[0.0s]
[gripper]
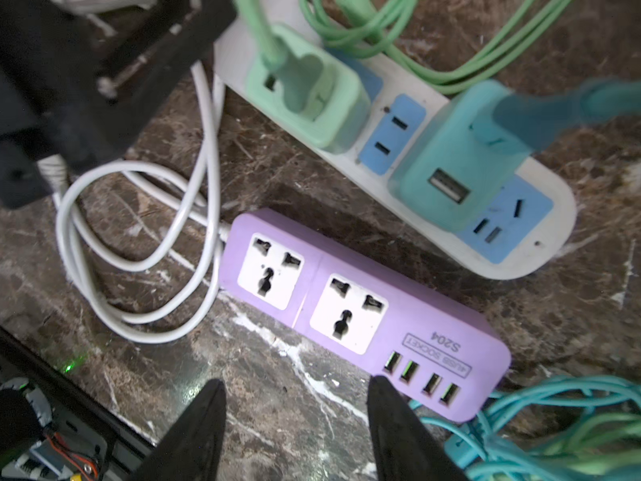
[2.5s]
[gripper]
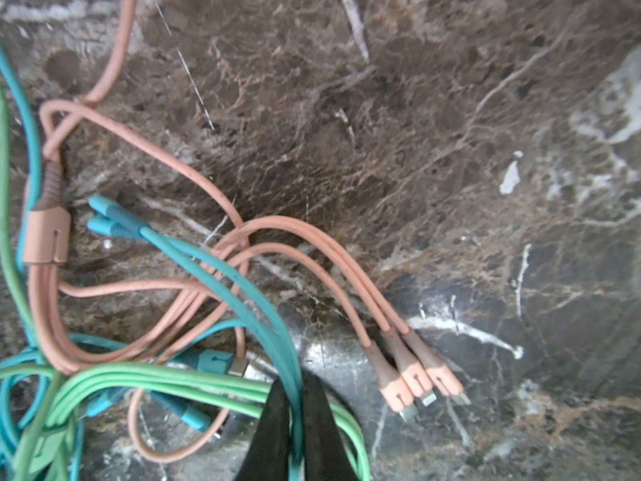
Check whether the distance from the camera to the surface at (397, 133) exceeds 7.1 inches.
no
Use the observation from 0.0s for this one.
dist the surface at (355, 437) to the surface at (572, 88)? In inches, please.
Estimated: 9.1 inches.
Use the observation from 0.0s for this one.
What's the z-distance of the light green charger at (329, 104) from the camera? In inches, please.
Roughly 3.6 inches.
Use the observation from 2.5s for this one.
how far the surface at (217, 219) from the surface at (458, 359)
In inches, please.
I'd say 4.6 inches.
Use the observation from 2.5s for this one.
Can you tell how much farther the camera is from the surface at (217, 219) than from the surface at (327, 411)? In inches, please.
About 1.5 inches further away.
